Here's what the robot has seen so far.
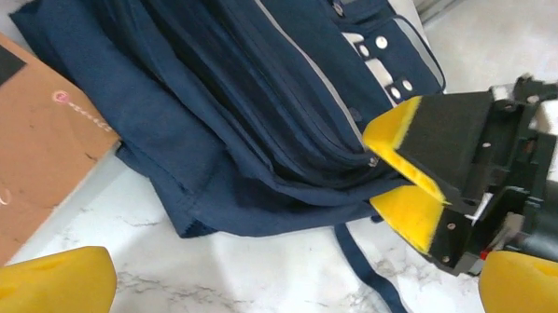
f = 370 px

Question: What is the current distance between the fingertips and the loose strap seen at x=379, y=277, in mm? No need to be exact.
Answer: ~292 mm

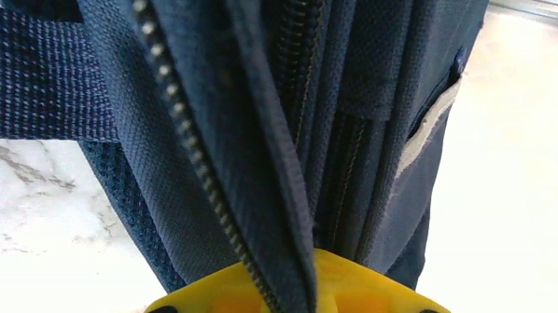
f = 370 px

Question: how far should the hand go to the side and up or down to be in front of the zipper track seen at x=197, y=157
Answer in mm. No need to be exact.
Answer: 13 mm left and 49 mm up

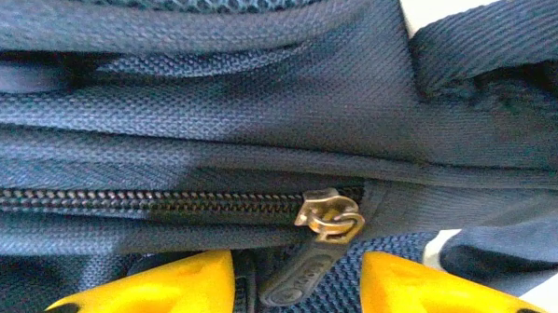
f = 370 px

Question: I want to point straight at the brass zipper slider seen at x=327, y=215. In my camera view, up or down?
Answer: up

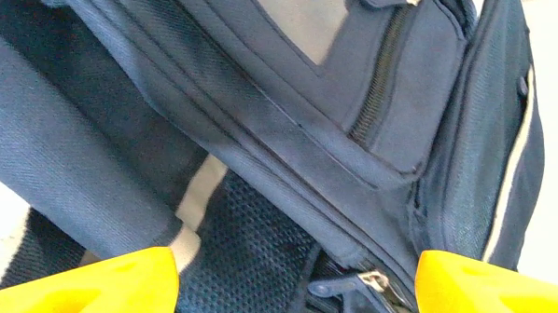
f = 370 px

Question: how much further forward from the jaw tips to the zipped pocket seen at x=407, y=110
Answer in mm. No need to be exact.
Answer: ~83 mm

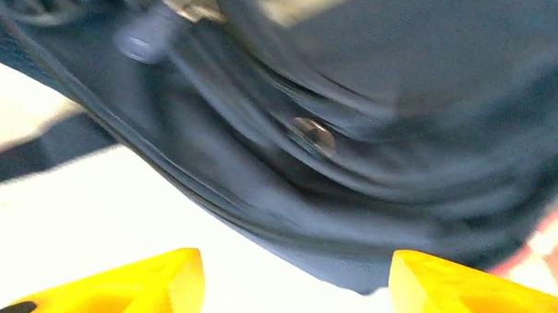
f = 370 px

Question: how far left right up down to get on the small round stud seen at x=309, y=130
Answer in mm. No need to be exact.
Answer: 4 mm right and 9 mm up

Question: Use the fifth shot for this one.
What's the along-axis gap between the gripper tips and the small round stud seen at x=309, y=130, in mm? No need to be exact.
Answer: ~64 mm

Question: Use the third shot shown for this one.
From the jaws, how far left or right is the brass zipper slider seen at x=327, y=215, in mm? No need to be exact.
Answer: 8 mm right

